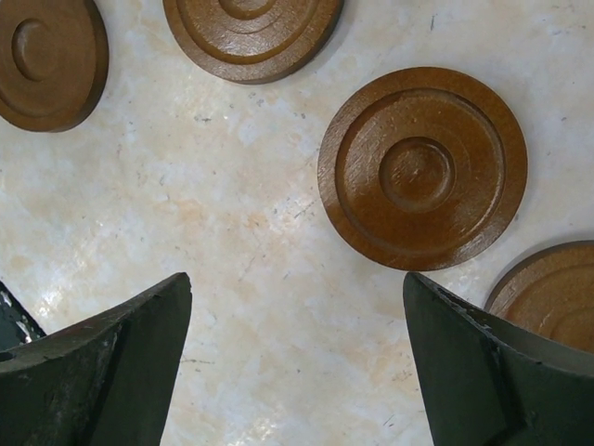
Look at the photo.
For this image, determine the depth of the surface at column 53, row 222. (in centimetres) Round it.

Its depth is about 31 centimeters.

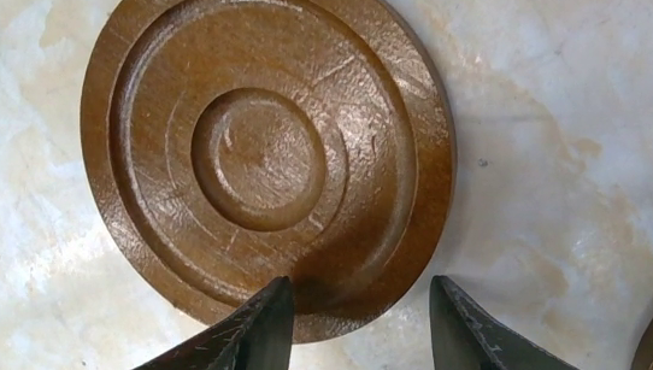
For this image, determine the depth of the surface at column 621, row 246. (in centimetres) Round it.

Its depth is about 13 centimeters.

